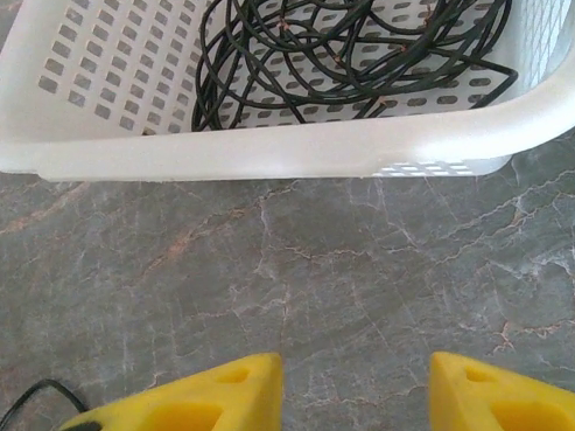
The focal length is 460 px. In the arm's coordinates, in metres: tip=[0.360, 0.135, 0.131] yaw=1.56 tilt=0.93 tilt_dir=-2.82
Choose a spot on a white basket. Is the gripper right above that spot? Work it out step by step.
White basket: pixel (270, 160)
Spot straight below the gripper: (463, 386)
Offset right in the image ≈ -0.032 m
Offset up in the image ≈ 0.061 m
Image right, in the arm's axes = (cos(yaw), sin(yaw)) = (cos(1.56), sin(1.56)) = (0.011, 1.000)
Image up, in the arm's axes = (-sin(yaw), cos(yaw)) = (-1.000, 0.011)
Move = offset right * image right + offset up * image up = -0.032 * (0.011, 1.000) + 0.061 * (-1.000, 0.011) = (-0.061, -0.031) m
Target = tip + move = (0.360, 0.135) + (-0.061, -0.031) = (0.299, 0.104) m
Distance to move = sqrt((-0.061)^2 + (-0.031)^2) = 0.068 m
Lined up (within 0.02 m)? 0.068 >= 0.02, so no
